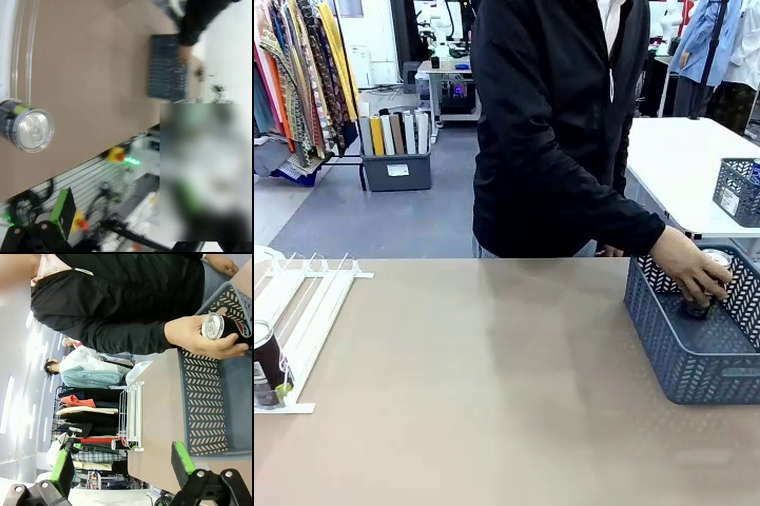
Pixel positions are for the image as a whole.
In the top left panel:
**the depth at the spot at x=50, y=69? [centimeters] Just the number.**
37.7

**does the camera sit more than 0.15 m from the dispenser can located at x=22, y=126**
Yes

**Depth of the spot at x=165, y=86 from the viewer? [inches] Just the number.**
30.1

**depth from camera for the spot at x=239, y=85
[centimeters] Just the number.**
373.5

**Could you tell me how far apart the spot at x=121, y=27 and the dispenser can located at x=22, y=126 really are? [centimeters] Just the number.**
50.8

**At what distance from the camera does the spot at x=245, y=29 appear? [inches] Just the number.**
133.6

